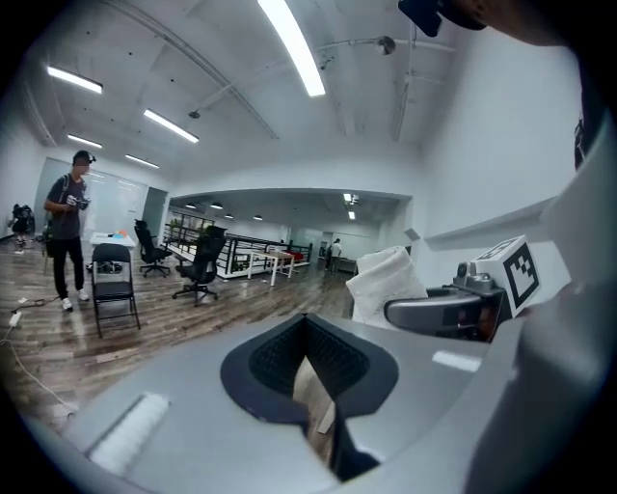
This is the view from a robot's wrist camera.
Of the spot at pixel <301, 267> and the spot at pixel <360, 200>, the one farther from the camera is the spot at pixel <301, 267>.
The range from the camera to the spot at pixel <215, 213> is 5.54m.
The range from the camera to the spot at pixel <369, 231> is 5.30m.
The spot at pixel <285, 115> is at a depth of 2.19m.
